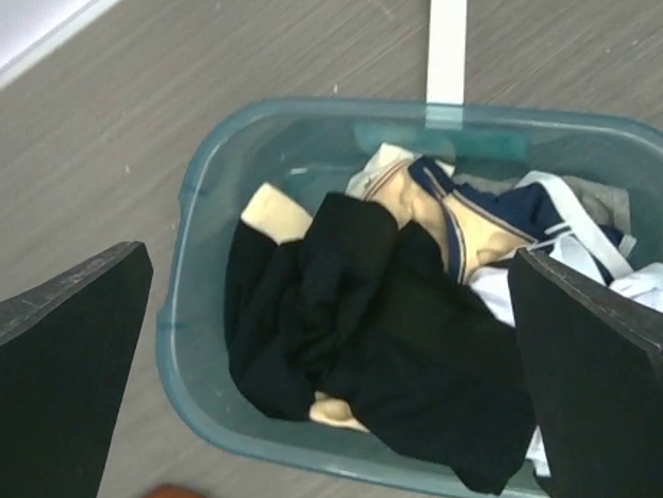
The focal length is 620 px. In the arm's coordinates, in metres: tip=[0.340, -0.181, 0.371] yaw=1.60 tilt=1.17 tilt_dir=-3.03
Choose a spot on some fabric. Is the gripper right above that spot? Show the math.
Fabric: pixel (355, 326)
Where the gripper would land: (413, 329)
Offset right in the picture ≈ -0.039 m
Offset up in the picture ≈ 0.003 m
Picture right, in the arm's axes = (cos(yaw), sin(yaw)) = (cos(1.60), sin(1.60)) = (-0.029, 1.000)
Picture up, in the arm's axes = (-sin(yaw), cos(yaw)) = (-1.000, -0.029)
Move = offset right * picture right + offset up * picture up = -0.039 * (-0.029, 1.000) + 0.003 * (-1.000, -0.029) = (-0.002, -0.039) m
New position = tip + move = (0.340, -0.181) + (-0.002, -0.039) = (0.338, -0.220) m
Distance to move = sqrt((-0.002)^2 + (-0.039)^2) = 0.039 m
Lined up (within 0.02 m)? 0.039 >= 0.02, so no
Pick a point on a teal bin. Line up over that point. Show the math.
Teal bin: pixel (296, 144)
Where the gripper would land: (413, 329)
Offset right in the picture ≈ -0.091 m
Offset up in the picture ≈ 0.147 m
Picture right, in the arm's axes = (cos(yaw), sin(yaw)) = (cos(1.60), sin(1.60)) = (-0.029, 1.000)
Picture up, in the arm's axes = (-sin(yaw), cos(yaw)) = (-1.000, -0.029)
Move = offset right * picture right + offset up * picture up = -0.091 * (-0.029, 1.000) + 0.147 * (-1.000, -0.029) = (-0.144, -0.095) m
New position = tip + move = (0.340, -0.181) + (-0.144, -0.095) = (0.196, -0.276) m
Distance to move = sqrt((-0.144)^2 + (-0.095)^2) = 0.173 m
Lined up before moving (within 0.02 m)? 0.173 >= 0.02, so no
